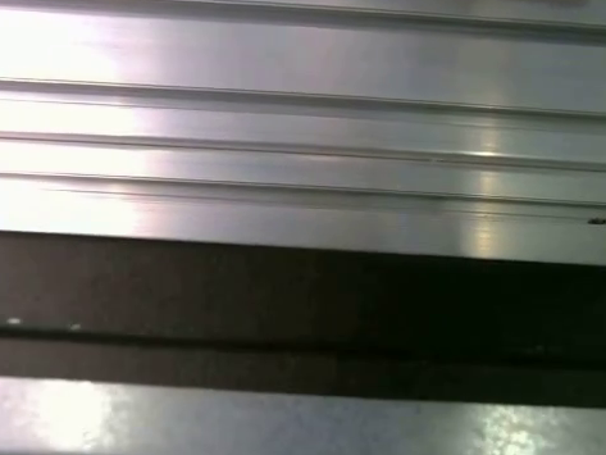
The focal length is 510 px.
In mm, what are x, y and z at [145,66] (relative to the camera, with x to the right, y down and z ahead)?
(-68, -70, 225)

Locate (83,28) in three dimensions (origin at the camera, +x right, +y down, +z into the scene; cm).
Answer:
(-9.5, -8.6, 22.6)

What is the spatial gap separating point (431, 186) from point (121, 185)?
136mm

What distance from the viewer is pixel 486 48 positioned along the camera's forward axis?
0.226 metres

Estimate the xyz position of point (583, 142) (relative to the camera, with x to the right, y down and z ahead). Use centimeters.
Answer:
(12.5, -3.8, 22.5)

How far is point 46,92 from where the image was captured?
225 millimetres

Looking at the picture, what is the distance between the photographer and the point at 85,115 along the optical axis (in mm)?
225

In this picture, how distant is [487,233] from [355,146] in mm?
70

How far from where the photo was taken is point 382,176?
8.87 inches

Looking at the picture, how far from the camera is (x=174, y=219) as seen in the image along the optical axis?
0.223 metres

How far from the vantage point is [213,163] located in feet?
0.738

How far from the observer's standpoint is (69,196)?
0.731 feet

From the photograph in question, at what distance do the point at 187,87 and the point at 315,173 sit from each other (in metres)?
0.067

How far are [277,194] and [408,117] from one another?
67 mm

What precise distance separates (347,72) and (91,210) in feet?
0.415

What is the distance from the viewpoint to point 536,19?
0.744 feet

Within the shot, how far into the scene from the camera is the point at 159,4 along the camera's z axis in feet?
0.743
